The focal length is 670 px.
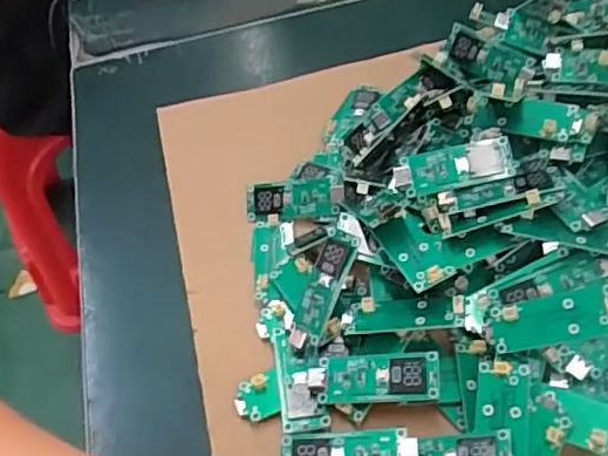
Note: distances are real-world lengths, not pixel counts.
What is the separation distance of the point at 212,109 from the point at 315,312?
0.576ft

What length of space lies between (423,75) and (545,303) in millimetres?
139

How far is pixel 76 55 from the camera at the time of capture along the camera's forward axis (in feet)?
1.485

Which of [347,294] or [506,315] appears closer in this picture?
[506,315]

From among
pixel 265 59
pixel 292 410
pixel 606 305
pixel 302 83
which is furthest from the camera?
pixel 265 59

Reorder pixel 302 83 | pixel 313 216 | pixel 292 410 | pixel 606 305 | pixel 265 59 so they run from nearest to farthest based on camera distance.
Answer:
pixel 606 305, pixel 292 410, pixel 313 216, pixel 302 83, pixel 265 59

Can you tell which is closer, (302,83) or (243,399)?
(243,399)

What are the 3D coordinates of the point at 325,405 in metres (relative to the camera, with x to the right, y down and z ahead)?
(0.009, 0.070, 0.267)

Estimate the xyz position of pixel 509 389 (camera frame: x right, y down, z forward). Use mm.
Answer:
(76, 60, 245)

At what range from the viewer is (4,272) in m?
1.294

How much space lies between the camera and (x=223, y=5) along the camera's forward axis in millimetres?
465

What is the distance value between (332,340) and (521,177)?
0.104 meters

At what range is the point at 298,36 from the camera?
45.2cm

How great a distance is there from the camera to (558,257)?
0.267m

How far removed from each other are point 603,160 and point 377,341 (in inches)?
5.18

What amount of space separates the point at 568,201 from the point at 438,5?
245 millimetres

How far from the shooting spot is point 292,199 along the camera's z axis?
0.333 m

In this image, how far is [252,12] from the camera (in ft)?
1.485

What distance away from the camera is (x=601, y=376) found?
25.4 centimetres

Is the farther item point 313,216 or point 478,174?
point 313,216

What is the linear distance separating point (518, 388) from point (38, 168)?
879mm

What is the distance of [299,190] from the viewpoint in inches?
13.11

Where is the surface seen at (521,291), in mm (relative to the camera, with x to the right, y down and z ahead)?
(88, 25, 265)
